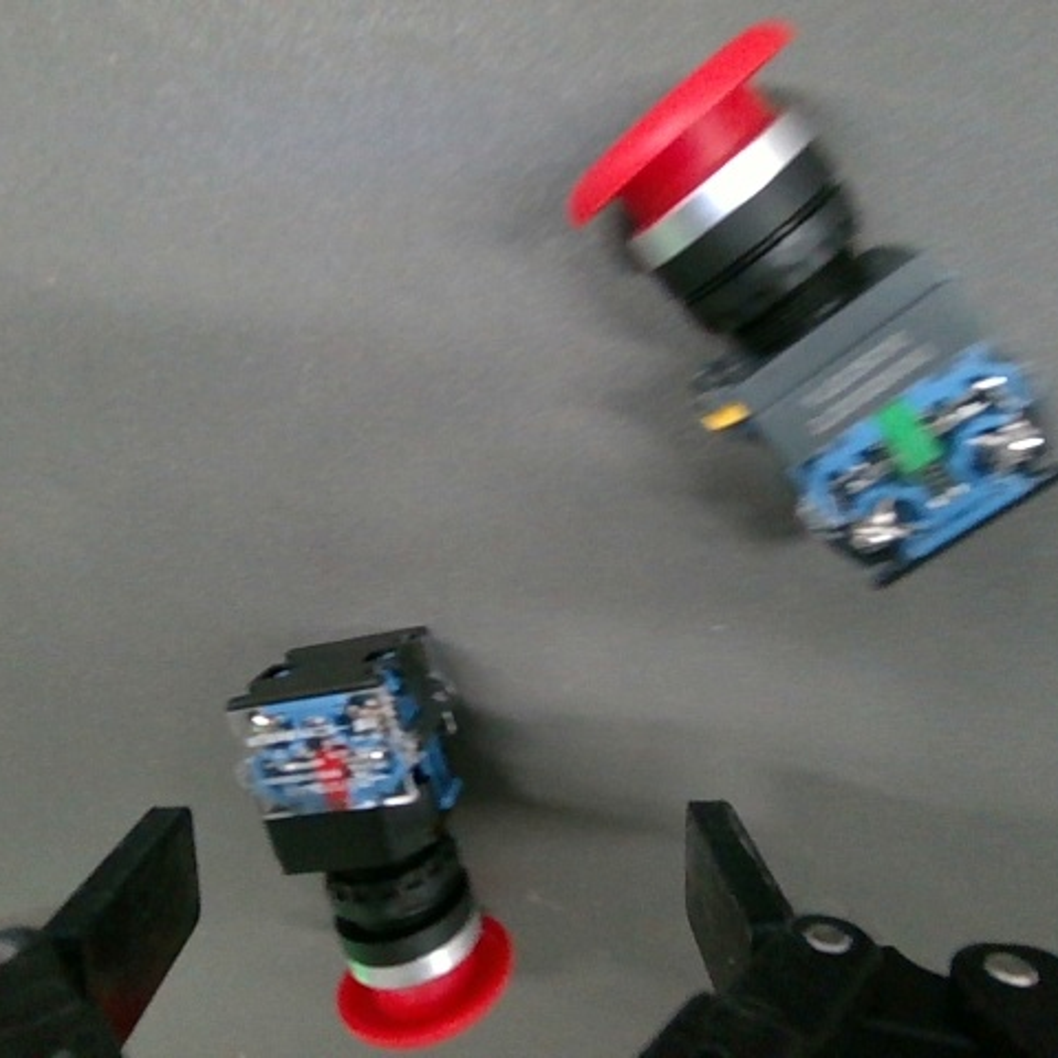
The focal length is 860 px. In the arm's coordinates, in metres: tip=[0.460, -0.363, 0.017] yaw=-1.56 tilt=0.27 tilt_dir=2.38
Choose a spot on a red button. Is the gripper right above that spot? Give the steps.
Red button: pixel (364, 838)
Going straight down, the gripper lands at: (454, 836)
Offset right in the picture ≈ -0.014 m
Offset up in the picture ≈ 0.006 m
Picture right, in the arm's axes = (cos(yaw), sin(yaw)) = (cos(-1.56), sin(-1.56)) = (0.011, -1.000)
Picture up, in the arm's axes = (-sin(yaw), cos(yaw)) = (1.000, 0.011)
Move = offset right × picture right + offset up × picture up = -0.014 × (0.011, -1.000) + 0.006 × (1.000, 0.011) = (0.006, 0.014) m
New position = tip + move = (0.460, -0.363) + (0.006, 0.014) = (0.466, -0.349) m
Length of the move = √(0.006² + 0.014²) = 0.015 m
Lined up (within 0.02 m)? 0.015 < 0.02, so yes
